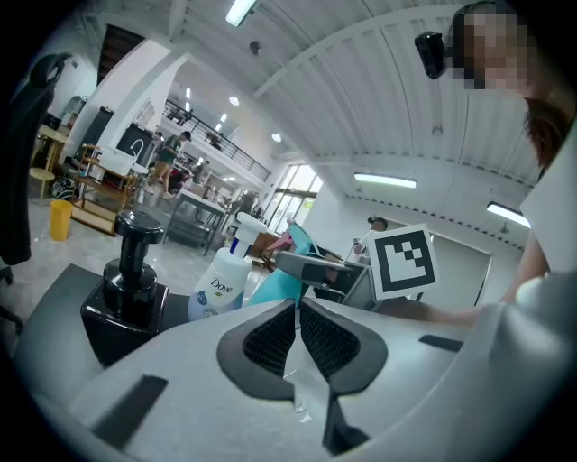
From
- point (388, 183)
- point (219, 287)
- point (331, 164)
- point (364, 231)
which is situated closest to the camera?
point (219, 287)

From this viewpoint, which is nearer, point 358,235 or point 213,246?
point 213,246

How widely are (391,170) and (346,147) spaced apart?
0.998 m

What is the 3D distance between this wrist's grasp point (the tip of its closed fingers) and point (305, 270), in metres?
0.052

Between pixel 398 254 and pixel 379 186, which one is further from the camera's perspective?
pixel 379 186

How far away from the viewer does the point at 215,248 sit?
225.2 centimetres

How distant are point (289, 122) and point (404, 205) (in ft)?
11.347

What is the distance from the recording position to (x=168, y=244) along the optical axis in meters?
1.528

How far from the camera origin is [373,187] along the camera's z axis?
10.240 ft

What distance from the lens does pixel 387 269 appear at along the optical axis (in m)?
0.108

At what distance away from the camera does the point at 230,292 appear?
0.457 feet

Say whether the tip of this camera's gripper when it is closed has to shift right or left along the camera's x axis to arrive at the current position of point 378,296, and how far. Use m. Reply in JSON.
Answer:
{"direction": "right", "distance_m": 0.068}

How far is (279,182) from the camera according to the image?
5.137m

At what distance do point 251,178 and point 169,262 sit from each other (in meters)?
4.726

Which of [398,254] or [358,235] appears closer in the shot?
[398,254]

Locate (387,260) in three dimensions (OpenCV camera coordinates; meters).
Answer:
(0.087, 0.028, 0.111)

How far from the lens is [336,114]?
1719mm

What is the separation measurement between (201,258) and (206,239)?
0.422 meters

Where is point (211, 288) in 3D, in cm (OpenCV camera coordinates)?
(-9.1, 6.5, 13.3)

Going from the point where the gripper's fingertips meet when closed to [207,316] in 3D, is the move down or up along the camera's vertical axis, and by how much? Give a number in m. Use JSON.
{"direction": "down", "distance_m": 0.049}

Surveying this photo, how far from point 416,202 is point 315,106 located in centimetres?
306.3

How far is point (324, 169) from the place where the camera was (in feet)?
10.893

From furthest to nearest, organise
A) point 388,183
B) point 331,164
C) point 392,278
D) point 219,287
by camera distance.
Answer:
point 331,164 → point 388,183 → point 219,287 → point 392,278

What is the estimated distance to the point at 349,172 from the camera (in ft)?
10.154

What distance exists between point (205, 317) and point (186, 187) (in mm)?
2523

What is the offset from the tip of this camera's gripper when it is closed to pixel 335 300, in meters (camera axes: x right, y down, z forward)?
(0.042, 0.028, 0.036)

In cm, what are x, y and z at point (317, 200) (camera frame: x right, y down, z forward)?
(92.3, -110.7, 493.1)
